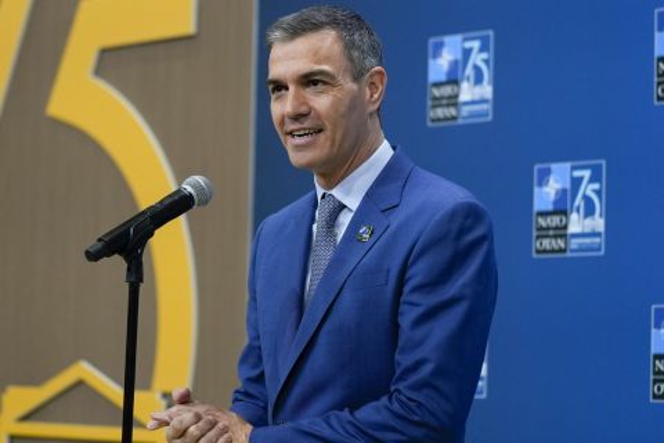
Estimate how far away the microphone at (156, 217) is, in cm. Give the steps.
Opposite edges: (88, 261), (210, 180)
Actual size parallel to the image plane: about 28.0 cm
Size in pixels = sqrt((210 - 88)^2 + (261 - 180)^2) = 146 px
Focal length: about 2430 px
Distance = focal length * actual size / size in pixels = 2430 * 28.0 / 146 = 466.0 cm
